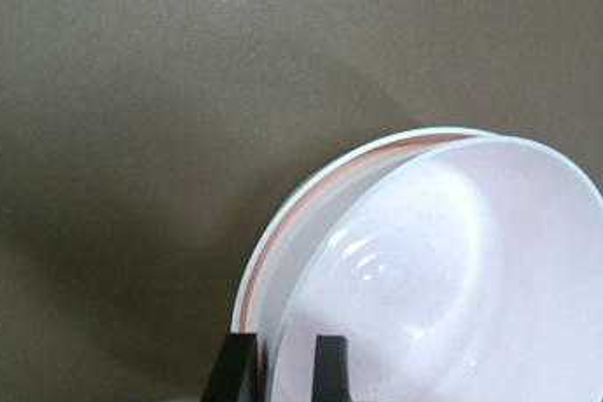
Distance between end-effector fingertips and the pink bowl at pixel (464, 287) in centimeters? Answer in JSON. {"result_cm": 8.0}
